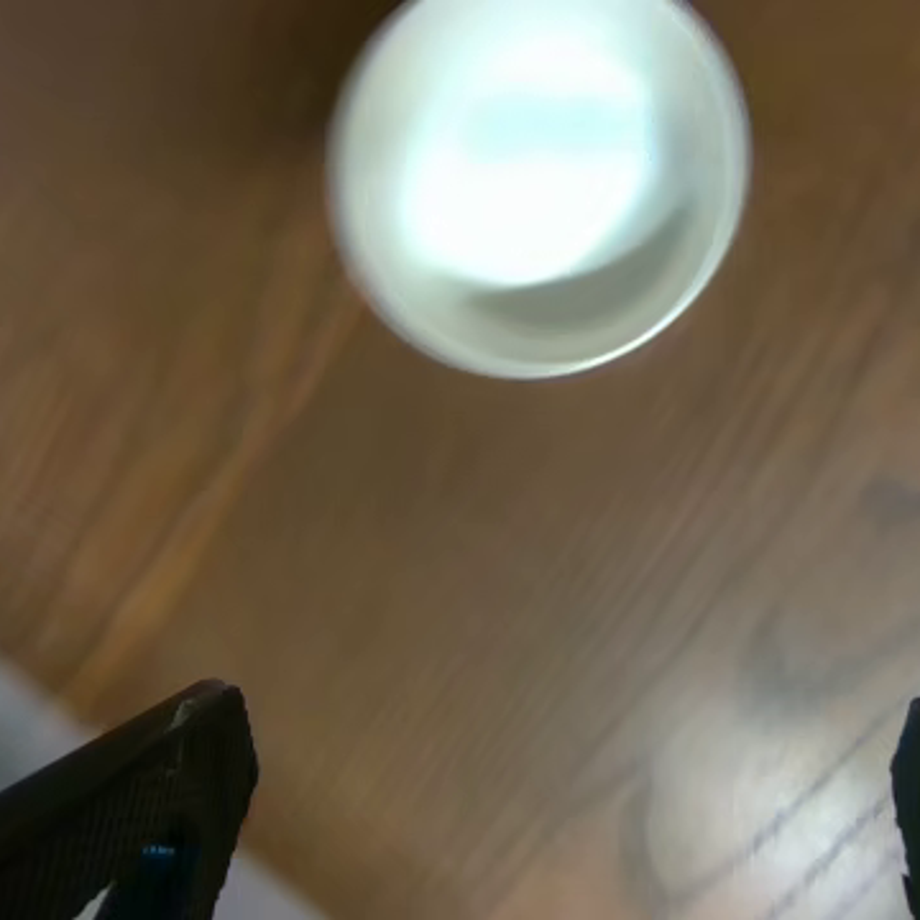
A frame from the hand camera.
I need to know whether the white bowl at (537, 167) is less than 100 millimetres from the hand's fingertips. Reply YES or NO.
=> NO.
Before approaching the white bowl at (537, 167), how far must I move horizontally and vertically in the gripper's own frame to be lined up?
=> 10 millimetres to the left, 43 millimetres up.
